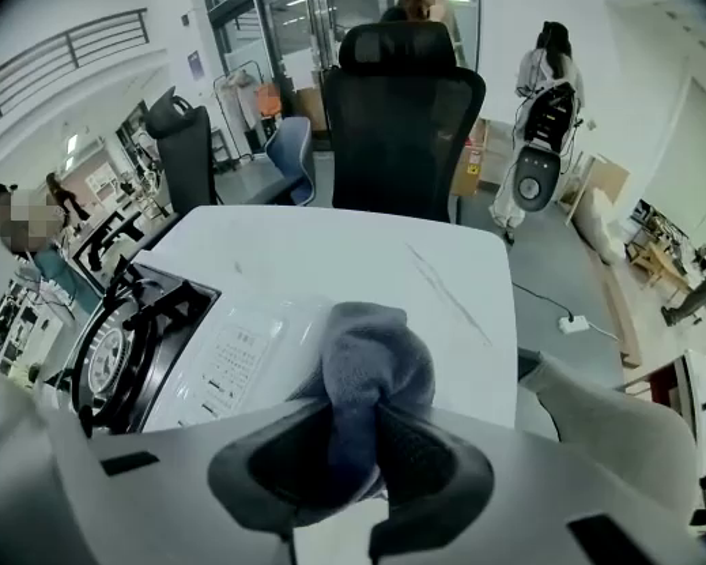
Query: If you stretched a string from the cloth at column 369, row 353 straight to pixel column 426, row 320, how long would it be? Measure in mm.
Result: 126 mm
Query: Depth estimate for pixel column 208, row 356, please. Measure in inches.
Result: 4.3 in
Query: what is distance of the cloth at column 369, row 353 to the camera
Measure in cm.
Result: 9.8 cm
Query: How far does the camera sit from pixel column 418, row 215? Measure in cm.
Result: 73.4 cm
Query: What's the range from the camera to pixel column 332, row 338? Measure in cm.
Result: 10.5 cm
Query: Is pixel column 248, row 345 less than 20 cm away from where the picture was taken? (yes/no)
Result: Yes
